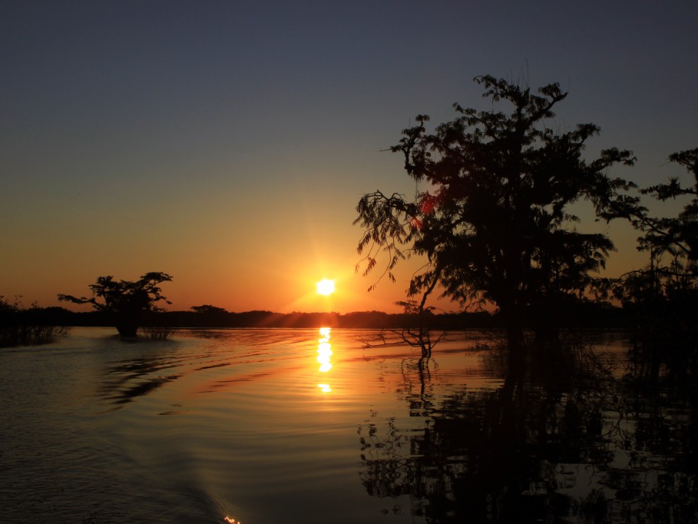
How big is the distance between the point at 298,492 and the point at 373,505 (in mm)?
1066

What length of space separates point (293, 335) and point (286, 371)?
45665mm

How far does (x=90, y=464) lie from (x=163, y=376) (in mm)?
14138

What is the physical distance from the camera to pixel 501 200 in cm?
2524

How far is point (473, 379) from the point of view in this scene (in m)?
18.1

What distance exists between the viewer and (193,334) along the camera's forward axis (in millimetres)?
65734

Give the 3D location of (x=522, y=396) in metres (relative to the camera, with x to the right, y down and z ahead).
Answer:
(4.42, 3.43, 13.89)

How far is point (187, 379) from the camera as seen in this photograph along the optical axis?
20.5 m

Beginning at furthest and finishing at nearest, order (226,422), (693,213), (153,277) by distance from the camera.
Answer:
(153,277) > (693,213) > (226,422)

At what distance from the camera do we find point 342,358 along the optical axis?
30281 millimetres

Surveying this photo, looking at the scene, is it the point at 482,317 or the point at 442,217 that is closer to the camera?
the point at 442,217

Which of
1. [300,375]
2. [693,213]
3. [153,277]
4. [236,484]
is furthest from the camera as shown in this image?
[153,277]

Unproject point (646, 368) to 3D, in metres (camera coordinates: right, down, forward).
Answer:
(10.27, 3.66, 18.69)

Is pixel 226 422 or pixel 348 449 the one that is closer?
pixel 348 449

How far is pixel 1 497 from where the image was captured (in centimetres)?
670

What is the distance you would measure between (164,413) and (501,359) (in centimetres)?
1763

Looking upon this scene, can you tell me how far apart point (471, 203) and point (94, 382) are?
16.8 meters

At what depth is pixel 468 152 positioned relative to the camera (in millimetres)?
25244

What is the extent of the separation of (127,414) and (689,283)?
14.7m

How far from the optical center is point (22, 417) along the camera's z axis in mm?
12072

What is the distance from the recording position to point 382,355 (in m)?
32.7

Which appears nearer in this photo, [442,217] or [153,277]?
[442,217]

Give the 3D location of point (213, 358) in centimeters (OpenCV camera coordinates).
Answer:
(-754, 538, 3083)
